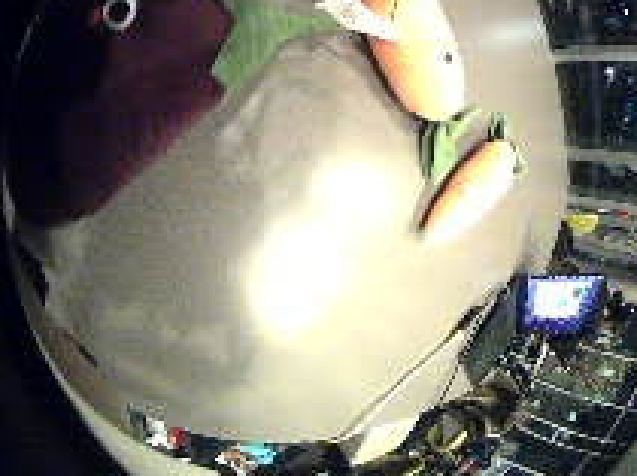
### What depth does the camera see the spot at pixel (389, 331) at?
26.4 cm

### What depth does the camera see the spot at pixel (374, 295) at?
23.2 cm

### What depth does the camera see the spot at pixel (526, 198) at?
35.2 cm

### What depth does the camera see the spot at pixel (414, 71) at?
11.2 cm

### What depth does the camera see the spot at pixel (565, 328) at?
44.5 cm

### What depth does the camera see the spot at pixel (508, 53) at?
18.7 cm

